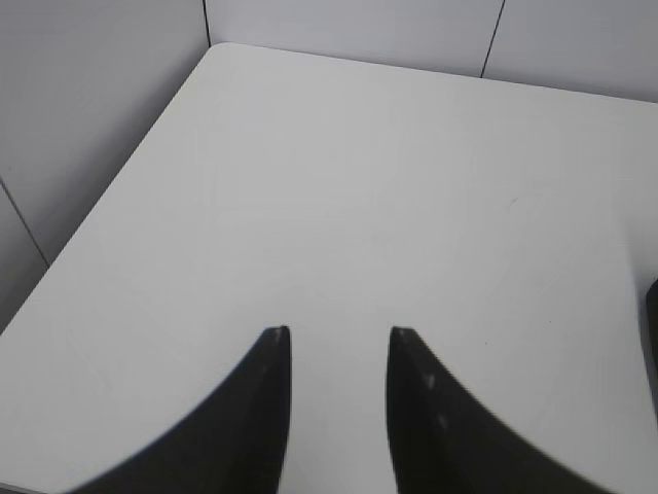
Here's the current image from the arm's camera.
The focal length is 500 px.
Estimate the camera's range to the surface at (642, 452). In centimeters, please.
Roughly 32.8 cm from the viewpoint.
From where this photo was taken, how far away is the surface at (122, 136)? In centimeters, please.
Somewhere near 56.1 cm.
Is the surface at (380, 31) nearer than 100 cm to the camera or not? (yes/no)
Yes.
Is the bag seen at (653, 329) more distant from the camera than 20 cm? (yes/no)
Yes.
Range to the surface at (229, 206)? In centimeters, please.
It's 48.0 cm away.
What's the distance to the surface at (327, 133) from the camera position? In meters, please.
It's 0.574 m away.
